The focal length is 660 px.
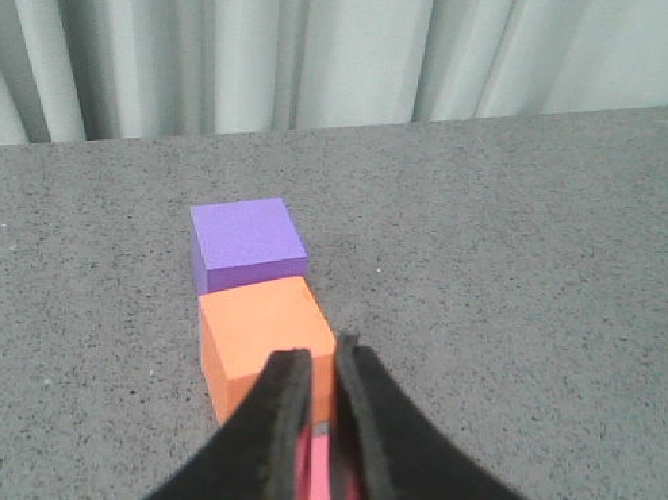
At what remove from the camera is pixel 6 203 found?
19.37 inches

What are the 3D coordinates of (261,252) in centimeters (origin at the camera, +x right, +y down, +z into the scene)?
(-4.3, 0.1, 39.1)

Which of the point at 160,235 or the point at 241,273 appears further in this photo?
the point at 160,235

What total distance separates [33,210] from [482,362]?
0.34m

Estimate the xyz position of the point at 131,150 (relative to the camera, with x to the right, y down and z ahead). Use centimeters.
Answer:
(-17.2, -8.5, 56.2)

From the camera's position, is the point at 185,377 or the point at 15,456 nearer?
the point at 15,456

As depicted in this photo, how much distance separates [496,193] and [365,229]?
13.1 centimetres

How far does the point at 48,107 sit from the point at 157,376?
284mm

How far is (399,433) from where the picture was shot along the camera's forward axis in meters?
0.09

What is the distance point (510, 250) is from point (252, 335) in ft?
0.82

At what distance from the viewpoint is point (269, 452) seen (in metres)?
0.08

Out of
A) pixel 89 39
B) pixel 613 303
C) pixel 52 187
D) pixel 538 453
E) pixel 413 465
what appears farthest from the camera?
pixel 89 39

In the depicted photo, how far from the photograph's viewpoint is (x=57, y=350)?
0.40m

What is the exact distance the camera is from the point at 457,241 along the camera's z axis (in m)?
0.52

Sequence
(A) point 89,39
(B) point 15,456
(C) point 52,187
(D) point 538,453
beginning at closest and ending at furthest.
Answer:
(B) point 15,456 → (D) point 538,453 → (C) point 52,187 → (A) point 89,39

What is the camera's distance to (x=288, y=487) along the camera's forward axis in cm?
7.5

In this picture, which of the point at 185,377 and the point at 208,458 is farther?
the point at 185,377

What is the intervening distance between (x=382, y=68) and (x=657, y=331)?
31.8 cm

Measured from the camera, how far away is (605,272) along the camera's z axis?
0.51m

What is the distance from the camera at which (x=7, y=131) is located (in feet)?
1.79

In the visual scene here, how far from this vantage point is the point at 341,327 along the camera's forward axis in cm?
43.4

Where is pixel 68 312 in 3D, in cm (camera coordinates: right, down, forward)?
(-16.8, 4.0, 41.8)

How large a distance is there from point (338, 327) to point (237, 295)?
95 millimetres
